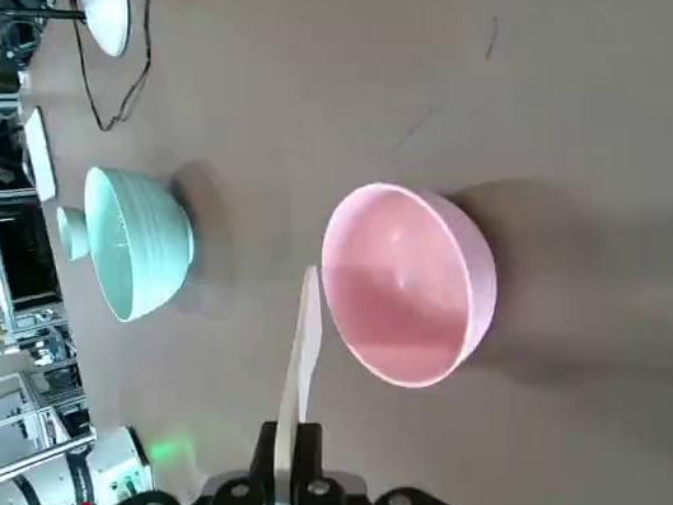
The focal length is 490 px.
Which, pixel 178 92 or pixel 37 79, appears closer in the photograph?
pixel 178 92

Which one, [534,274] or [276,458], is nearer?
[276,458]

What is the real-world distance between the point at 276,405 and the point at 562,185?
1.316 ft

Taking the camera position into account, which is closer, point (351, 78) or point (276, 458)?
point (276, 458)

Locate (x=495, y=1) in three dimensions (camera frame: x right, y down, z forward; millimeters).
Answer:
(84, -133, 267)

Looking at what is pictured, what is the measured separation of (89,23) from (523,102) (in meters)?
0.691

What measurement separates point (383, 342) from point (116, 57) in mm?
677

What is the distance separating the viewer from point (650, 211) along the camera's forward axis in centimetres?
22.5

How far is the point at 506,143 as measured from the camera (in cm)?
27.4

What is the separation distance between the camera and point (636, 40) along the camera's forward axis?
0.220 m

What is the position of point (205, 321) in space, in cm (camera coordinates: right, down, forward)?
(-18.0, 9.4, 66.6)

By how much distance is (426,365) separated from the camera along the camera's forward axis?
0.935ft

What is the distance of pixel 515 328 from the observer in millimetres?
289

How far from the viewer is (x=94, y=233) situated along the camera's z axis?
68.6cm

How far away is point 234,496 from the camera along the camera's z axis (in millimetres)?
102

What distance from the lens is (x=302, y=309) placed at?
0.202 m

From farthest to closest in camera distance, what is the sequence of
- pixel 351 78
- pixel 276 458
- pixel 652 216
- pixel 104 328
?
pixel 104 328 > pixel 351 78 > pixel 652 216 > pixel 276 458

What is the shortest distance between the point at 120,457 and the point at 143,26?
2.974 feet

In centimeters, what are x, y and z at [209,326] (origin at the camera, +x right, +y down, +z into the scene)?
(-17.2, 10.0, 65.6)

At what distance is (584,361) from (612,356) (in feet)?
0.049

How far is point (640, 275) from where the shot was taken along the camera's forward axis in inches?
9.16

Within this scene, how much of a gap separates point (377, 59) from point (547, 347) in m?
0.215

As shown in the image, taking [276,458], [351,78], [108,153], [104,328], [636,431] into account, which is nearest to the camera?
[276,458]
